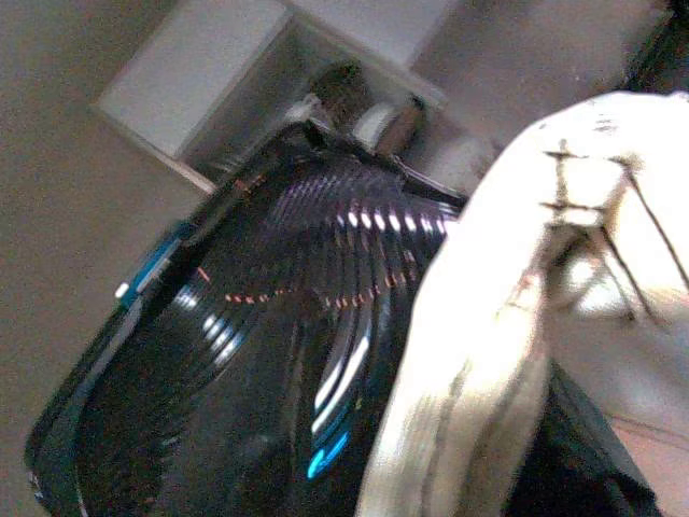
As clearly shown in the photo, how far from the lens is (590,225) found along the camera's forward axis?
6.8cm

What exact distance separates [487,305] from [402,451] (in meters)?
0.026

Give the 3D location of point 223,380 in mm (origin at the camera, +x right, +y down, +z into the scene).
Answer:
(-20, 19, 69)

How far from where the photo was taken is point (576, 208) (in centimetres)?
6.8

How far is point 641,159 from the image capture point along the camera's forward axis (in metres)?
0.064

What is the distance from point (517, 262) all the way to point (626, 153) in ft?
0.076

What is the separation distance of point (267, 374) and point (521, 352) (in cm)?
3.8

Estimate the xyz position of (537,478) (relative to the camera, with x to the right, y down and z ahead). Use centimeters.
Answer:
(2.8, 3.3, 6.4)

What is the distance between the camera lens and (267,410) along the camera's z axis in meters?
0.064

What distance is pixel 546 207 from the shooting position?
0.068 metres

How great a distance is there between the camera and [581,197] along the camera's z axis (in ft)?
0.222

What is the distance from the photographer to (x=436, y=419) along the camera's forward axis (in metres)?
0.064

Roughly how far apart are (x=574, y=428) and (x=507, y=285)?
0.023m

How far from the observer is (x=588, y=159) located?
67 millimetres

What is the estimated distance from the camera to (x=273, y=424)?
66mm

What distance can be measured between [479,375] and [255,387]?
33 mm

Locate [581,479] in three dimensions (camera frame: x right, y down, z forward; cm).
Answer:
(3.3, 3.1, 6.1)
